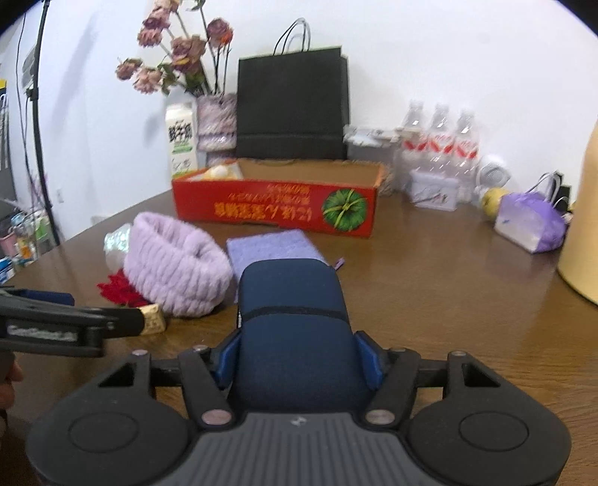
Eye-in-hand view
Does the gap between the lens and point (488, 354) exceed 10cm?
Yes

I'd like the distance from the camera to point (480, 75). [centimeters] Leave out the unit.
46.8

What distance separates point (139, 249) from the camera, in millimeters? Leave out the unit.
193

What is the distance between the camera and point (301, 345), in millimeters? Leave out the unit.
115

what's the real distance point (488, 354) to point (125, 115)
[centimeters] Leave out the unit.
120.0

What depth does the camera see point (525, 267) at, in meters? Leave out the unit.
0.294

